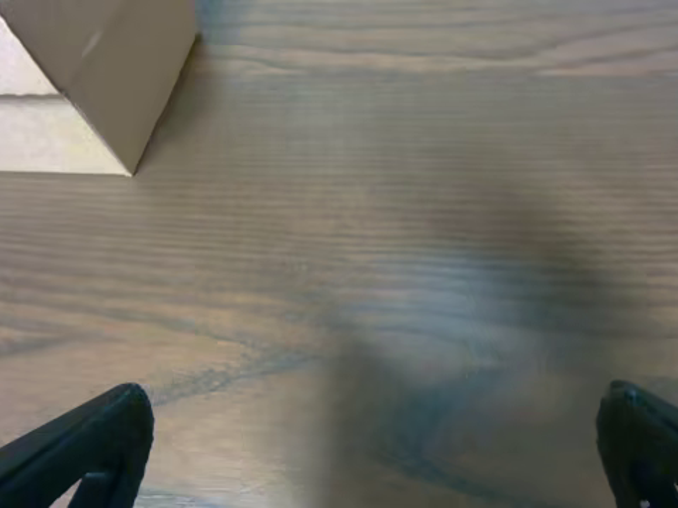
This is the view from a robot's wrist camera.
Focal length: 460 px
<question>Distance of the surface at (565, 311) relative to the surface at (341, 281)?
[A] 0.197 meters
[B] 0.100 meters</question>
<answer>[B] 0.100 meters</answer>
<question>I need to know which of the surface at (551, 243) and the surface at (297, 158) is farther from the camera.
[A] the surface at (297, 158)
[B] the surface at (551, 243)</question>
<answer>[A] the surface at (297, 158)</answer>
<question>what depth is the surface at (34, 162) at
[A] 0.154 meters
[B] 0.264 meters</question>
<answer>[B] 0.264 meters</answer>
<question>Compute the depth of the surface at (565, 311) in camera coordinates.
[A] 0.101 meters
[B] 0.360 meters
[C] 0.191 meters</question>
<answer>[C] 0.191 meters</answer>
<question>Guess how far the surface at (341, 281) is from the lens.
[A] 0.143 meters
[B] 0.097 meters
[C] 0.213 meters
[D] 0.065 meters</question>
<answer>[C] 0.213 meters</answer>
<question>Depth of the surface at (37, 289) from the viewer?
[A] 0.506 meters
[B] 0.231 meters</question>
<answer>[B] 0.231 meters</answer>
